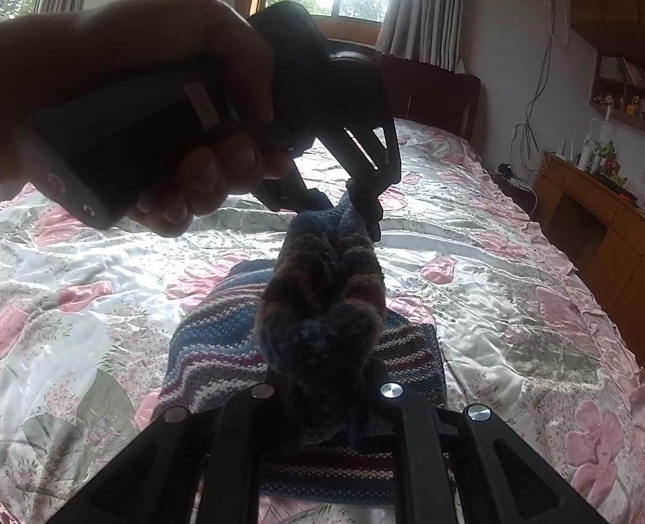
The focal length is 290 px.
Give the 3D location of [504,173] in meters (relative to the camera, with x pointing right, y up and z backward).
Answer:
(1.244, 0.609, -1.601)

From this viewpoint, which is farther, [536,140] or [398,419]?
[536,140]

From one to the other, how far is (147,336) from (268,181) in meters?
0.27

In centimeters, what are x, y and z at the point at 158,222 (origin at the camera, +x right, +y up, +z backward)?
(-5.6, 1.4, -8.5)

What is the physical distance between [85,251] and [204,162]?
0.52 m

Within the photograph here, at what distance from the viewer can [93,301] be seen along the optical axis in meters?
0.33

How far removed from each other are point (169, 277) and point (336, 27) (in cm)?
191.9

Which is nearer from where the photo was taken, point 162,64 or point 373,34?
point 162,64

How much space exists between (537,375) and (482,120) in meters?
1.94

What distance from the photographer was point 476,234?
0.62 meters

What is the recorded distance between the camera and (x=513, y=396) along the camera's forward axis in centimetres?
26.5

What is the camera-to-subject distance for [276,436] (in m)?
0.07

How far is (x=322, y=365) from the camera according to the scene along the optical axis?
0.257ft

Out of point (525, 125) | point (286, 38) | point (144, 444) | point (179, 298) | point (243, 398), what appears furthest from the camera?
point (525, 125)

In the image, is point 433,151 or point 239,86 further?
point 433,151

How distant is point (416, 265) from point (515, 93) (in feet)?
6.47

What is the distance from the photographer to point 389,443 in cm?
6.4

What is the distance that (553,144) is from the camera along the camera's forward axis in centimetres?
156.5

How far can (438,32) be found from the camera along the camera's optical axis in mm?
1246

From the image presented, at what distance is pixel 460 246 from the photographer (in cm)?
56.2

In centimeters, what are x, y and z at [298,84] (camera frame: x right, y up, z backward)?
(-1.1, 8.3, -11.5)

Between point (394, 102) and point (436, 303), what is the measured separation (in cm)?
157.9

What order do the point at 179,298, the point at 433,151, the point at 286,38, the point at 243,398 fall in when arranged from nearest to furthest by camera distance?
the point at 243,398, the point at 286,38, the point at 179,298, the point at 433,151
